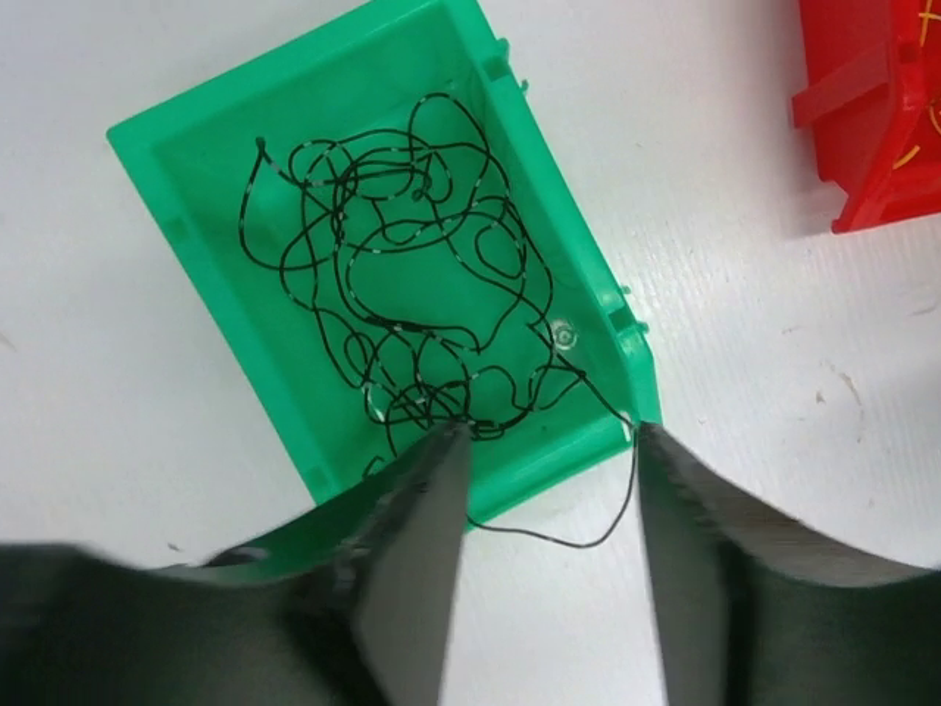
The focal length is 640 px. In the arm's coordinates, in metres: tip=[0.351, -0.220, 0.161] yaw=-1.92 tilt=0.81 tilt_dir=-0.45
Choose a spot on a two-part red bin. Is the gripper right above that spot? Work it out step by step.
Two-part red bin: pixel (881, 72)
Spot straight below the gripper: (520, 380)
Offset right in the image ≈ 0.123 m
Offset up in the image ≈ 0.115 m
Image right, in the arm's axes = (cos(yaw), sin(yaw)) = (cos(-1.92), sin(-1.92)) = (-0.342, -0.940)
Image up, in the arm's axes = (-sin(yaw), cos(yaw)) = (0.940, -0.342)
Move = offset right × image right + offset up × image up = 0.123 × (-0.342, -0.940) + 0.115 × (0.940, -0.342) = (0.066, -0.155) m
New position = tip + move = (0.351, -0.220) + (0.066, -0.155) = (0.417, -0.375) m
Length of the move = √(0.066² + (-0.155)²) = 0.168 m
Lined up (within 0.02 m)? 0.168 ≥ 0.02, so no
